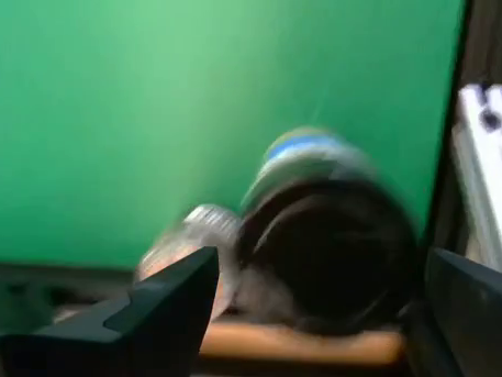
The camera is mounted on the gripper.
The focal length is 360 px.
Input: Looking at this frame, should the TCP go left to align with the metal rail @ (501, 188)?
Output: No.
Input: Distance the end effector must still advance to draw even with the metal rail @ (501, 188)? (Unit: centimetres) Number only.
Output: 3.8
